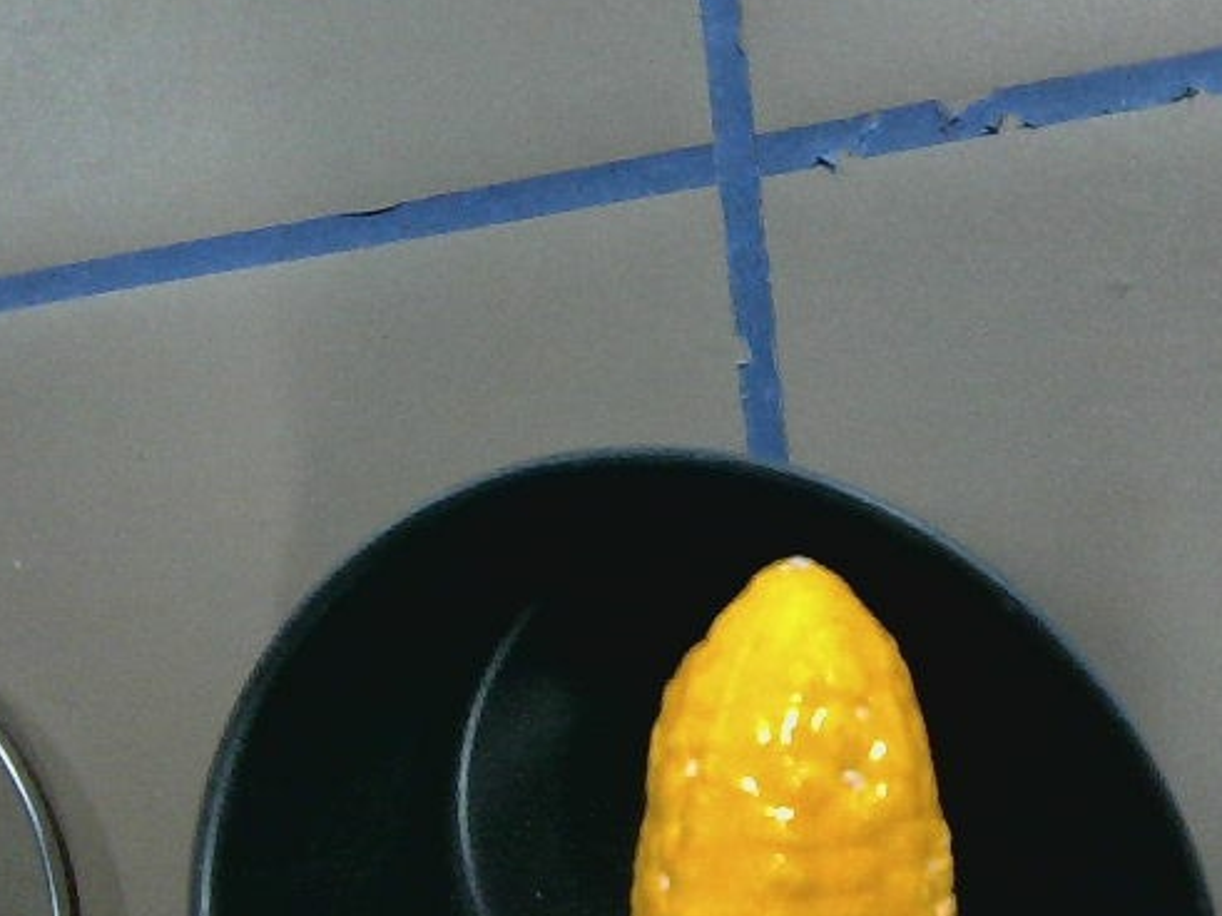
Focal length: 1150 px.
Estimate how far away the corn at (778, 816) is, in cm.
17.2
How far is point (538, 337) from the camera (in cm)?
28.7
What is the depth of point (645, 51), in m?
0.279
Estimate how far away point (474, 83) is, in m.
0.291
